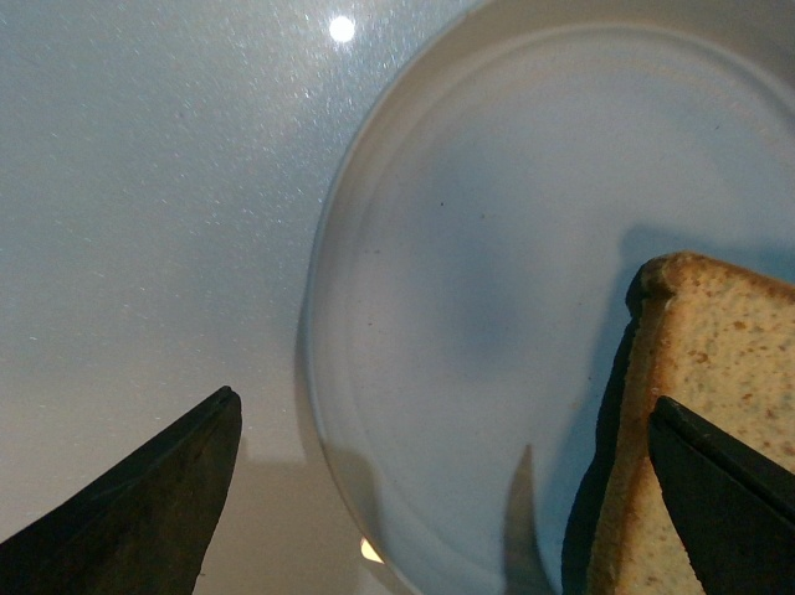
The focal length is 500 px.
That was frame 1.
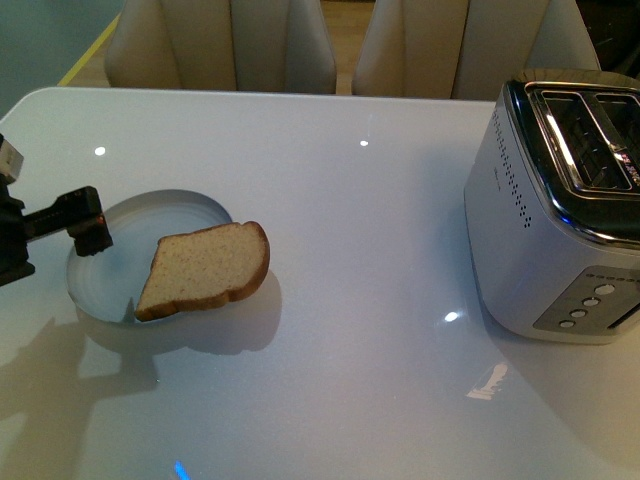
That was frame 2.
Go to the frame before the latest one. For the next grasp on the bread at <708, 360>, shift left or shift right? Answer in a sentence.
The side of the gripper that the bread at <708, 360> is on is the right.
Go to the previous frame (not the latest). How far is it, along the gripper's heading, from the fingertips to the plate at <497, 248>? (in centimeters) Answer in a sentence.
Along where the gripper points, the separation between its tips and the plate at <497, 248> is 5.6 cm.
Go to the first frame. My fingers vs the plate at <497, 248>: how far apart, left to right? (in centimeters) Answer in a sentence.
The lateral offset of the plate at <497, 248> from the gripper fingertips is 2.0 cm right.
